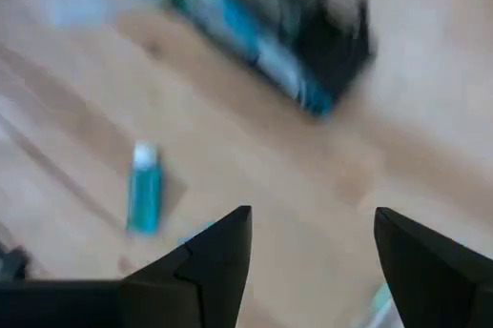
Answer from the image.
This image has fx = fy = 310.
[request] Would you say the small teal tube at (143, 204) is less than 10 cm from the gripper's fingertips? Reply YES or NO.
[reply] NO.
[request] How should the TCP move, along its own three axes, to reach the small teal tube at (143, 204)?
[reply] Left: 15.6 cm; down: 9.2 cm; forward: 18.7 cm.
